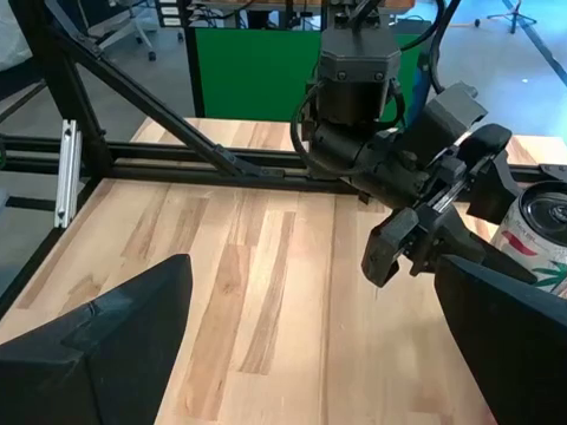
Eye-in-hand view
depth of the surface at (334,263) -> 0.489 meters
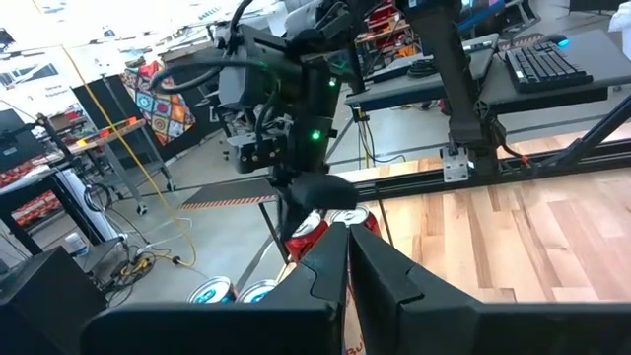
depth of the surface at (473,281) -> 0.470 meters
